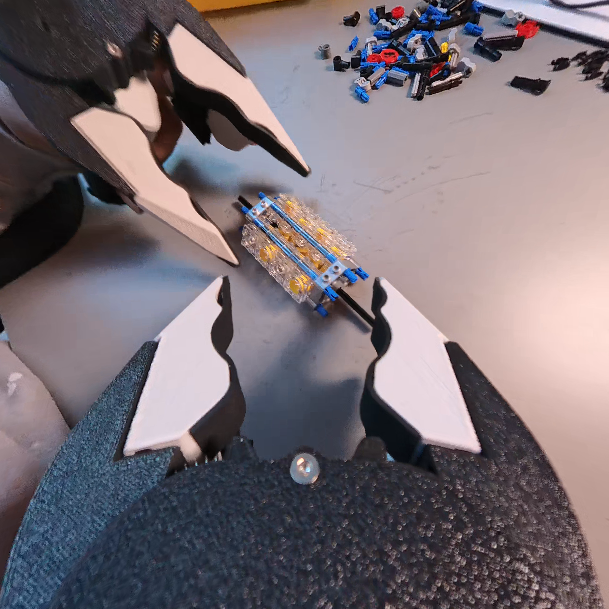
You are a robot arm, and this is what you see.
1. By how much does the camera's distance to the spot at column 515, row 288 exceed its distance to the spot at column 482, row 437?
0.092 meters
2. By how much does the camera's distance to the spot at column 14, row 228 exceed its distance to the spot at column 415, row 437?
0.167 meters
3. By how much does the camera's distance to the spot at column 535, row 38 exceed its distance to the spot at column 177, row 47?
0.063 meters
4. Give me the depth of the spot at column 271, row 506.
0.046 meters
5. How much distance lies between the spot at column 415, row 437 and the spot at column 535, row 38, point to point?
0.324 meters
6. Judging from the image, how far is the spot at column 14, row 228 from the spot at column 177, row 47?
0.221 meters
